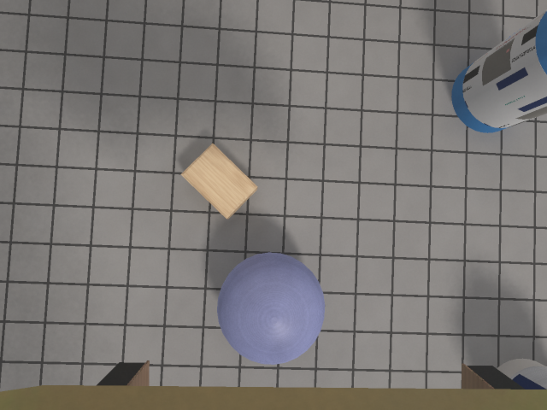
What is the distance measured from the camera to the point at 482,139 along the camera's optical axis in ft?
0.92

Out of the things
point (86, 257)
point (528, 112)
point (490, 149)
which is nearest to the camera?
point (528, 112)

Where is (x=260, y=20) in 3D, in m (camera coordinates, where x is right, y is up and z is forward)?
(-0.010, 0.136, 0.274)

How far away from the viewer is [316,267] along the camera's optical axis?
0.27 m

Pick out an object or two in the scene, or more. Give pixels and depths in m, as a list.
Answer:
- block (220, 181): 0.243 m
- ball (271, 308): 0.199 m

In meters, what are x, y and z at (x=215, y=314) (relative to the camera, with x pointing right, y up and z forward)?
(-0.041, -0.078, 0.262)

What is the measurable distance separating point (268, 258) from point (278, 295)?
2.6 cm

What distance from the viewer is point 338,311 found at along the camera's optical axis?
0.27 metres

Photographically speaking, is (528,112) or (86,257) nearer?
(528,112)

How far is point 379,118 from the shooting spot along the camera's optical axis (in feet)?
0.91

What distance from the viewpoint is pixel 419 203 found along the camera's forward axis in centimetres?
27.4

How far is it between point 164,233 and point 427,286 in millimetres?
195

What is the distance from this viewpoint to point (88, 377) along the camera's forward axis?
25.5cm

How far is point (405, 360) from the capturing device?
26.8cm

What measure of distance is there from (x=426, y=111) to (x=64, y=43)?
0.880 feet

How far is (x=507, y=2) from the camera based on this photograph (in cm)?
28.6

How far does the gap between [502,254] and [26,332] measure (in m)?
0.34

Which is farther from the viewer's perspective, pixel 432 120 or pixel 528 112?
pixel 432 120
